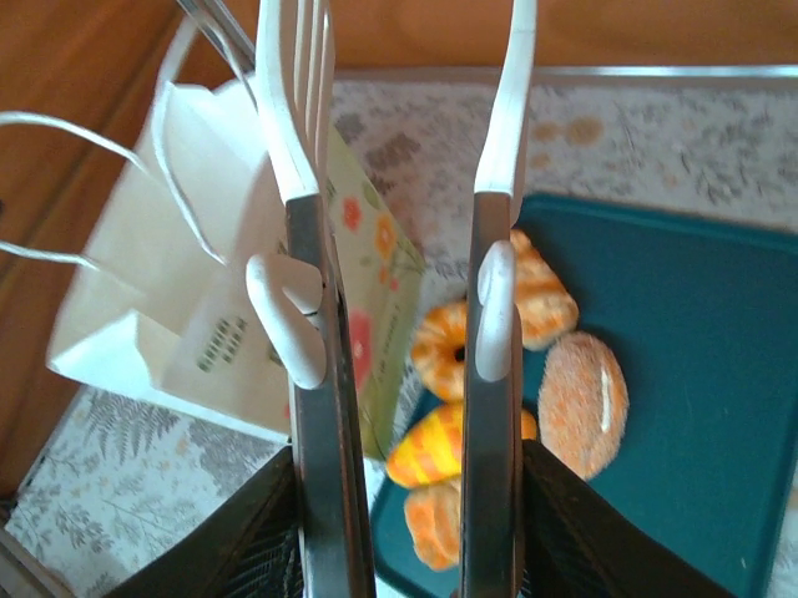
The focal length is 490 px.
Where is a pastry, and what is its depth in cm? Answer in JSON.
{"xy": [582, 399], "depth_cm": 34.6}
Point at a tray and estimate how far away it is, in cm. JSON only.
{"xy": [691, 298], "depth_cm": 39.7}
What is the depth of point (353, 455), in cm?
8.3
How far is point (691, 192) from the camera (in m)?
0.44
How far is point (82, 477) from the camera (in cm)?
56.7
